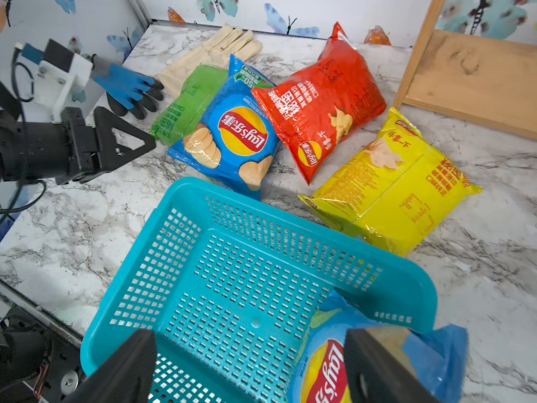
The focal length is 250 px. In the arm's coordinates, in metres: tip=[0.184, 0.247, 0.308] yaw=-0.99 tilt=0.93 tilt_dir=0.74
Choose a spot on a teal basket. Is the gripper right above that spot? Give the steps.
Teal basket: at (230, 272)
Where the gripper would land: (286, 337)
Offset right in the picture ≈ -0.085 m
Offset up in the picture ≈ 0.088 m
Picture right, in the arm's axes = (cos(yaw), sin(yaw)) = (cos(-0.99), sin(-0.99)) = (0.549, -0.836)
Picture up, in the arm's axes = (-sin(yaw), cos(yaw)) = (0.836, 0.549)
Move = offset right * picture right + offset up * picture up = -0.085 * (0.549, -0.836) + 0.088 * (0.836, 0.549) = (0.027, 0.119) m
New position = tip + move = (0.184, 0.247) + (0.027, 0.119) = (0.211, 0.366) m
Distance to move = sqrt(0.027^2 + 0.119^2) = 0.122 m
Lined up (within 0.02 m)? 0.122 >= 0.02, so no
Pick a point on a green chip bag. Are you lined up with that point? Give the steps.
Green chip bag: at (179, 118)
Where the gripper would land: (286, 337)
Offset right in the picture ≈ -0.170 m
Offset up in the picture ≈ 0.337 m
Picture right, in the arm's axes = (cos(yaw), sin(yaw)) = (cos(-0.99), sin(-0.99)) = (0.549, -0.836)
Picture up, in the arm's axes = (-sin(yaw), cos(yaw)) = (0.836, 0.549)
Move = offset right * picture right + offset up * picture up = -0.170 * (0.549, -0.836) + 0.337 * (0.836, 0.549) = (0.188, 0.327) m
New position = tip + move = (0.184, 0.247) + (0.188, 0.327) = (0.372, 0.574) m
Distance to move = sqrt(0.188^2 + 0.327^2) = 0.377 m
Lined up (within 0.02 m)? 0.377 >= 0.02, so no
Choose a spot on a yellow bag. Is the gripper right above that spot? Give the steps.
Yellow bag: at (392, 193)
Where the gripper would land: (286, 337)
Offset right in the picture ≈ 0.156 m
Offset up in the picture ≈ 0.166 m
Picture right, in the arm's axes = (cos(yaw), sin(yaw)) = (cos(-0.99), sin(-0.99)) = (0.549, -0.836)
Picture up, in the arm's axes = (-sin(yaw), cos(yaw)) = (0.836, 0.549)
Move = offset right * picture right + offset up * picture up = 0.156 * (0.549, -0.836) + 0.166 * (0.836, 0.549) = (0.224, -0.039) m
New position = tip + move = (0.184, 0.247) + (0.224, -0.039) = (0.408, 0.208) m
Distance to move = sqrt(0.224^2 + (-0.039)^2) = 0.227 m
Lined up (within 0.02 m)? 0.227 >= 0.02, so no
